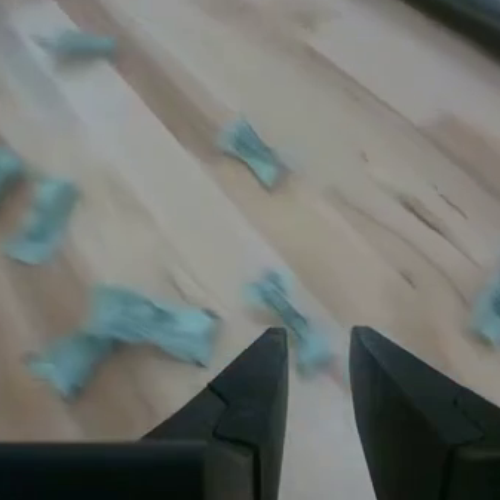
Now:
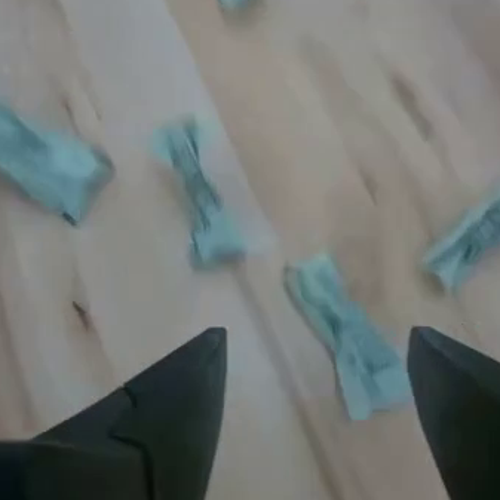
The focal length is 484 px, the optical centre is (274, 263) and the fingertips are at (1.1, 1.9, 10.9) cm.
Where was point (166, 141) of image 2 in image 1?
[257, 290]
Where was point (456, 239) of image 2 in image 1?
[488, 303]
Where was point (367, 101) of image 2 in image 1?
[385, 220]
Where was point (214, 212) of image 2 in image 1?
[307, 332]
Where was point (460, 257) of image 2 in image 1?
[495, 316]
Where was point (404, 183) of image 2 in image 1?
[433, 270]
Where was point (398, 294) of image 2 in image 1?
[458, 356]
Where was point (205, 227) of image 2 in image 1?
[303, 345]
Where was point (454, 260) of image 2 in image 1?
[492, 319]
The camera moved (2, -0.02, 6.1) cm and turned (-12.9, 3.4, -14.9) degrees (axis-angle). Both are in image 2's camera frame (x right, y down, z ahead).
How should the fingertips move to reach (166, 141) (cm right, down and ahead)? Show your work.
Match in image 1: (257, 290)
Lens distortion: small
Corrected for the turn = (257, 290) rotated by (12.9, -3.4, 14.9) degrees = (236, 172)
Disparity in x = 236 - 166 = 70 px
Pixels from centre = 236 - 274 = -38 px
Depth = (focal length · move right - pixels from centre · move ahead) / disparity = (484 · 2 - (-38) · 6.1) / 70 = (968 - (-231.8)) / 70 = 1199.8 / 70 = 17.1 cm
Right of the camera = (x - centre x) · depth / focal length = (166 - 274) · 17.1 / 484 = -3.8 cm
Down from the camera = (y - centre y) · depth / focal length = (141 - 263) · 17.1 / 484 = -4.3 cm
From the fingertips = (right, down, depth) - fingertips = (-3.8, -4.3, 17.1) - (1.1, 1.9, 10.9) = (-4.9, -6.2, 6.2) cm
If I closed now, would that point be between the fingertips? no
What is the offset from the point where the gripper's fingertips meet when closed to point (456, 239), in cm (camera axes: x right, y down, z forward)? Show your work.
Match in image 1: (488, 303)
Lens distortion: small
Corrected for the turn = (488, 303) rotated by (12.9, -3.4, 14.9) degrees = (451, 244)
Disparity in x = 451 - 456 = -5 px, too small to triangulate
Depth ≈ 17.7 cm
Right of the camera = (x - centre x) · depth / focal length = (456 - 274) · 17.7 / 484 = 6.7 cm
Down from the camera = (y - centre y) · depth / focal length = (239 - 263) · 17.7 / 484 = -0.9 cm
From the fingertips = (right, down, depth) - fingertips = (6.7, -0.9, 17.7) - (1.1, 1.9, 10.9) = (5.6, -2.8, 6.8) cm
If I closed now, would that point be between the fingertips? no
